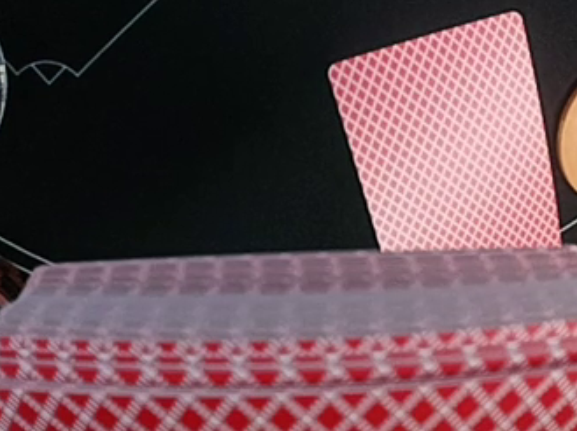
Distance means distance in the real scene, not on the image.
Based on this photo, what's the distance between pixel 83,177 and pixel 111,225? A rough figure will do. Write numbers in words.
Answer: two centimetres
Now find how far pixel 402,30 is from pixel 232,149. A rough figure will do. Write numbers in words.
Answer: six centimetres
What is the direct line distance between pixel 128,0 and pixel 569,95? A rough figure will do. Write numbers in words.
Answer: fourteen centimetres
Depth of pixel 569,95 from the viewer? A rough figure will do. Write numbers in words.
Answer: seventeen centimetres
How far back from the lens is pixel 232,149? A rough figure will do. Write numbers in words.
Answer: eighteen centimetres
